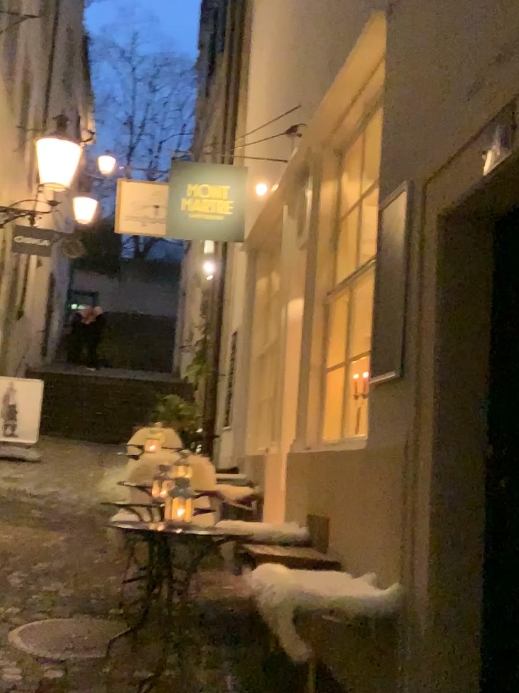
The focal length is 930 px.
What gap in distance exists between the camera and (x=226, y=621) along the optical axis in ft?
15.5

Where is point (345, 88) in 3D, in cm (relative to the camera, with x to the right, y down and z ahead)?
(42, -127, 458)

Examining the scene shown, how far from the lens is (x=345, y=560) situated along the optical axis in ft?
12.7

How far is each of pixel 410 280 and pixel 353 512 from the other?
1053mm

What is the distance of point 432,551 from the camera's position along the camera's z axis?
3.18 meters

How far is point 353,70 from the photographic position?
176 inches

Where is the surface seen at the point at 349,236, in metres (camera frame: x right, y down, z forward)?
(0.42, -0.51, 4.31)

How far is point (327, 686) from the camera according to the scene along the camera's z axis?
12.1ft

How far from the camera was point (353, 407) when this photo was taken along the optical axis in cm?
401

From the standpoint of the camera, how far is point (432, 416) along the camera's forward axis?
10.6 feet

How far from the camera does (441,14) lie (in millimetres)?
3356

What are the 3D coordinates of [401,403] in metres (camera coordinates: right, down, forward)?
(0.53, 0.21, 3.44)

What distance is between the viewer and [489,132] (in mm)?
2778
